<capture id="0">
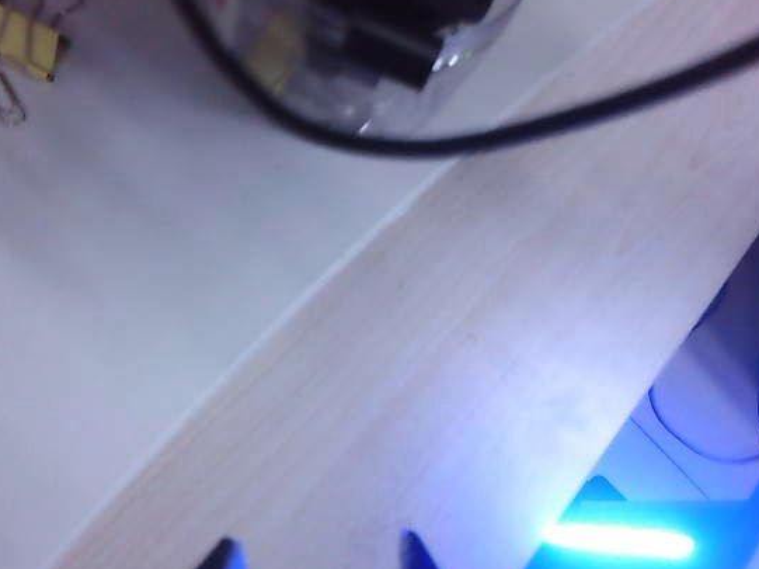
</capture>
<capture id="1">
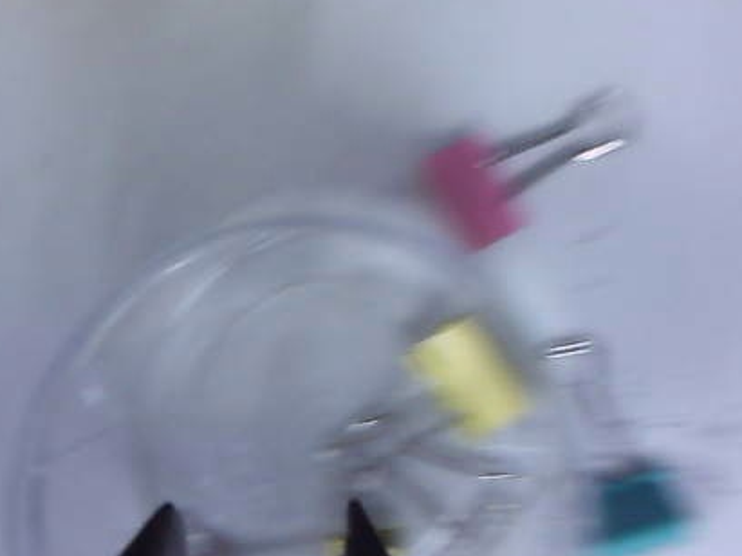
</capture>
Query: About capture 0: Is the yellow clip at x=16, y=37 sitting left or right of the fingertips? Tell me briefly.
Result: Left, I think.
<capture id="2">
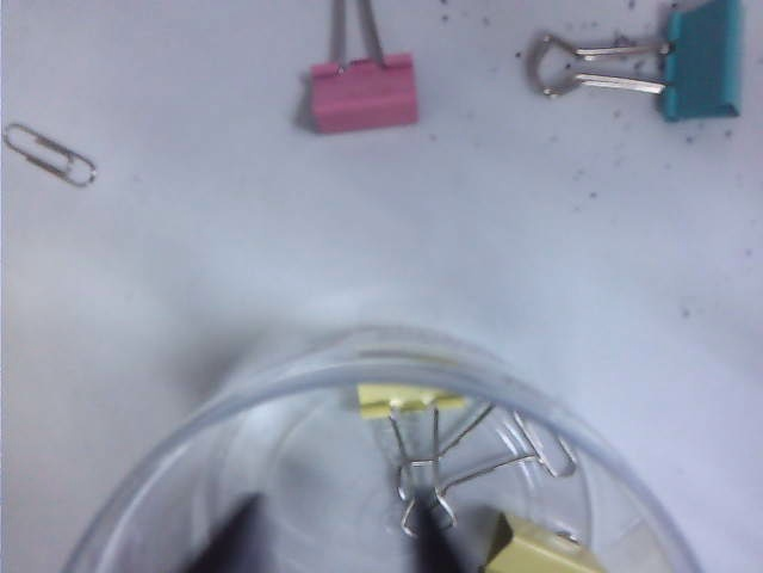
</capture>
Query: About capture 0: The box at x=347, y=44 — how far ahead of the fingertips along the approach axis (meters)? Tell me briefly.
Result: 0.055 metres.
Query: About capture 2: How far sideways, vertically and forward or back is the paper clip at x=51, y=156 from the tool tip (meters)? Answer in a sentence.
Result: It needs 0.081 metres to the left, 0.040 metres up and 0.077 metres forward.
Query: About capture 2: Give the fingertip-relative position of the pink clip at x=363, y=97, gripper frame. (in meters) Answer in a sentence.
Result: The fingertips need to go 0.002 metres to the right, 0.056 metres up and 0.069 metres forward.
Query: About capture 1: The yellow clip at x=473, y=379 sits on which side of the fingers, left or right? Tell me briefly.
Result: Confirmed: right.
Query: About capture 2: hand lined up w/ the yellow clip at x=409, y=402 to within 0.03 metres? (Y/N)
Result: Y
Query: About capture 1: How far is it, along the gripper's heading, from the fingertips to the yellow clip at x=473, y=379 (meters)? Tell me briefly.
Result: The yellow clip at x=473, y=379: 0.080 metres.
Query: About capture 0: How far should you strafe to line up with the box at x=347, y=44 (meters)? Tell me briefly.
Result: Estimate: 0.002 metres to the right.
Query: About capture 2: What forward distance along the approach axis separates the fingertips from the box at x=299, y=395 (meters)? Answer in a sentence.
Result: It's 0.043 metres.
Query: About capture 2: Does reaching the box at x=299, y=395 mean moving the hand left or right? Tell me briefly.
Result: Going by the photo, left.
